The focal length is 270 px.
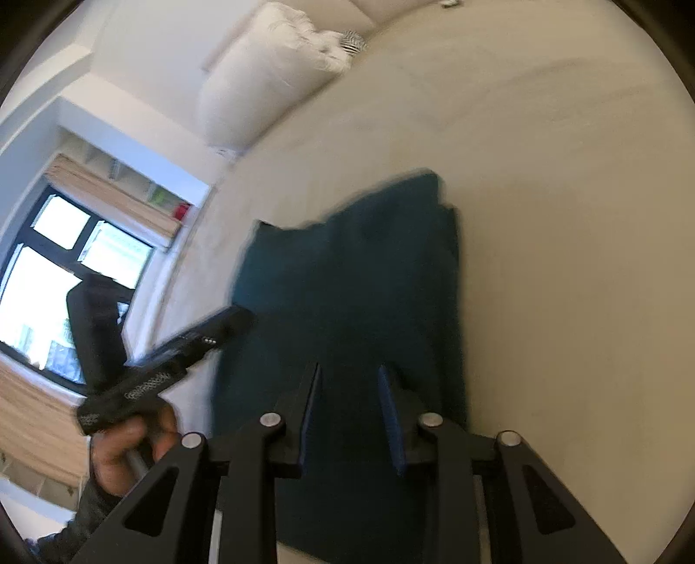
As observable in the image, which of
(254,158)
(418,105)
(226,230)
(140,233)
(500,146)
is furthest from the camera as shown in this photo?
(140,233)

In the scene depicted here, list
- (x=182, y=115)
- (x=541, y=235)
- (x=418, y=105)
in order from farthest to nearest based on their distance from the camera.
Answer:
1. (x=182, y=115)
2. (x=418, y=105)
3. (x=541, y=235)

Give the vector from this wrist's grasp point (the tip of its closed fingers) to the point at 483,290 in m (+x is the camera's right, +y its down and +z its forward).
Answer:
(0.089, -0.043, 0.033)

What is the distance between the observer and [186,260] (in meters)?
0.83

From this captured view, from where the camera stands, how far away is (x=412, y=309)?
17.5cm

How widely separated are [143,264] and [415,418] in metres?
2.78

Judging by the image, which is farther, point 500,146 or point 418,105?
point 418,105

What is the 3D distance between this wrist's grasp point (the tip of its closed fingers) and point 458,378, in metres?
0.07

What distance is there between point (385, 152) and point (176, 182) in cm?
211.4

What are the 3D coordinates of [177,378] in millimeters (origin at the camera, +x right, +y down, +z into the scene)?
(-179, 83, 233)

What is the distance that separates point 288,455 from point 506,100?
1.202 feet

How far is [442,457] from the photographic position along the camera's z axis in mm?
60

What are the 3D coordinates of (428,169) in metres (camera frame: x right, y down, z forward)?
(0.082, -0.132, 0.241)

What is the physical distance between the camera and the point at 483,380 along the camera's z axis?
0.457 ft

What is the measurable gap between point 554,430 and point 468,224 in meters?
0.16

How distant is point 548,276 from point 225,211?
80.1cm

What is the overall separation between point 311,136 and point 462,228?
0.49 m

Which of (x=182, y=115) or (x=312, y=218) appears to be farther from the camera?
(x=182, y=115)

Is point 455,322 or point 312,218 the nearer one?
point 455,322

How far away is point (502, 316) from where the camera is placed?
14.6cm

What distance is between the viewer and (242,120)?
84.8 centimetres

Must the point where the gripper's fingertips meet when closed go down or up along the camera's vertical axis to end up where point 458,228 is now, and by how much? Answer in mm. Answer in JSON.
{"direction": "up", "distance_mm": 92}

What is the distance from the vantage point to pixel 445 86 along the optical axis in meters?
0.29

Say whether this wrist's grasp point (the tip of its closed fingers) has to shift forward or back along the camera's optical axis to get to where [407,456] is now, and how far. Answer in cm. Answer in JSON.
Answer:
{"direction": "back", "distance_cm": 6.4}

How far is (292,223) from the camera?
1.258 feet

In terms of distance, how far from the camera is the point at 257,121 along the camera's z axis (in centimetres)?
86.8

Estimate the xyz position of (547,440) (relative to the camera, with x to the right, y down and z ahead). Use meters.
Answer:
(0.107, 0.075, 0.098)
